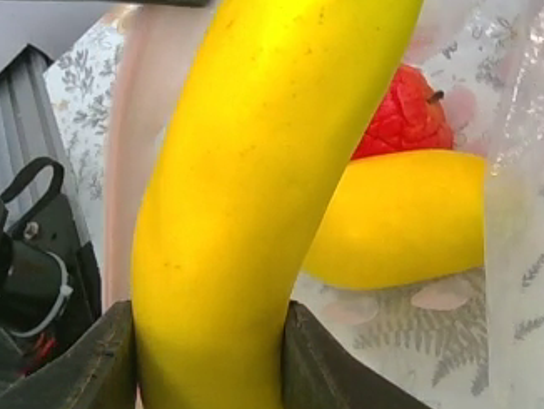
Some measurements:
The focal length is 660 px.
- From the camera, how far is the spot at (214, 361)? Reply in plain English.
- That's 120 millimeters.
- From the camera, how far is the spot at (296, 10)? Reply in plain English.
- That's 99 millimeters.
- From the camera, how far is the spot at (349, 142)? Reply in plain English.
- That's 113 millimeters.
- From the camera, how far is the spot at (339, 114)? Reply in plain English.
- That's 107 millimeters.
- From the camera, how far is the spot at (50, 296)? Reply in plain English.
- That's 441 millimeters.
